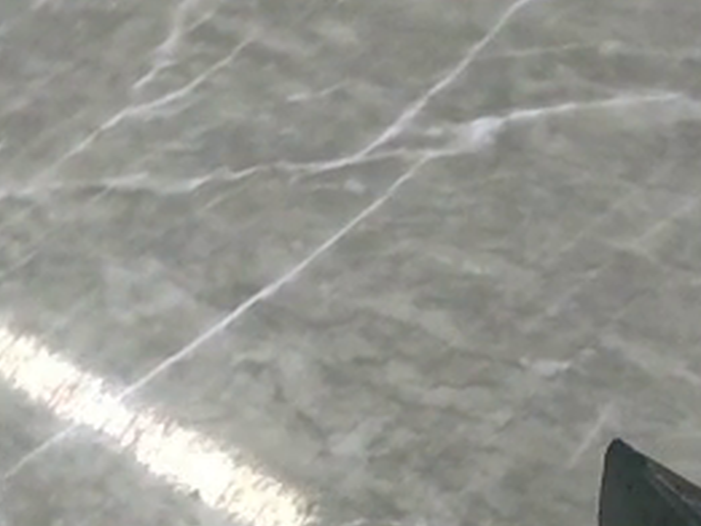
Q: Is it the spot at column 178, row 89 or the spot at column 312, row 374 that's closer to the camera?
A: Going with the spot at column 312, row 374.
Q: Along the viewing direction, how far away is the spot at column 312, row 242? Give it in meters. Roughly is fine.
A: That's 0.42 metres.
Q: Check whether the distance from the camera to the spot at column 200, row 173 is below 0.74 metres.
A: yes
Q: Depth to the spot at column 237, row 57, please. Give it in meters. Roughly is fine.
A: Close to 0.46 metres.
